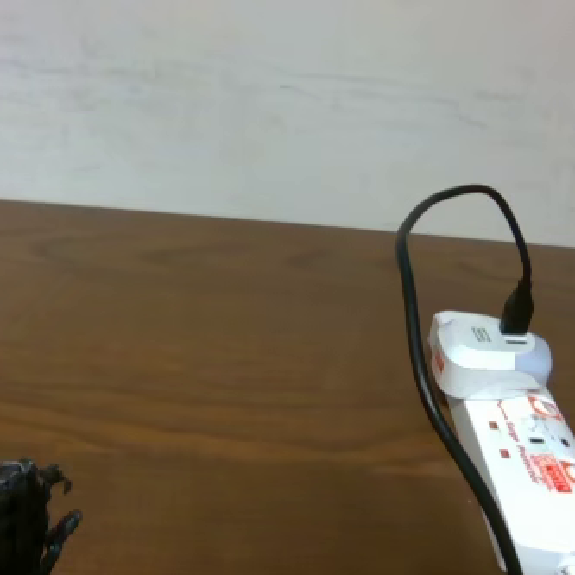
### Would moving the gripper 40 centimeters in its pointing direction leave it still before the white adapter at (x=491, y=365)?
no

### For the next grasp on the white adapter at (x=491, y=365), shift left or shift right? Reply in plain English.
Going by the photo, right.

